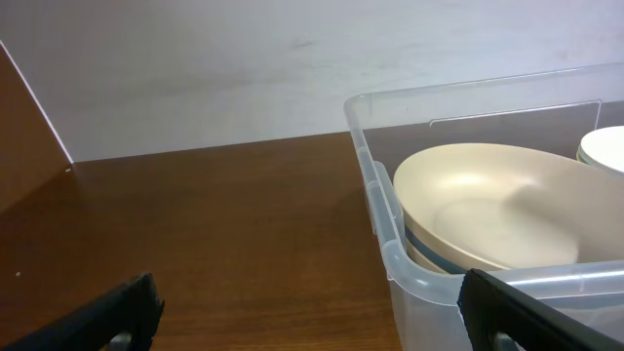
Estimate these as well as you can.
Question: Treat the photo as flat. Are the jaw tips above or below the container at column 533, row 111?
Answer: The jaw tips appear below the container at column 533, row 111 in the photo.

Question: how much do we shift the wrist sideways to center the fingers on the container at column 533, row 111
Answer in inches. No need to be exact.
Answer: 10 in right, more or less.

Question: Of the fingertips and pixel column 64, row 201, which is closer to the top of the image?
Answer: Pixel column 64, row 201 is nearer the top of the image than the fingertips.

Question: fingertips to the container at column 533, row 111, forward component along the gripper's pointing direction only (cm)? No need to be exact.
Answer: Approximately 29 cm.

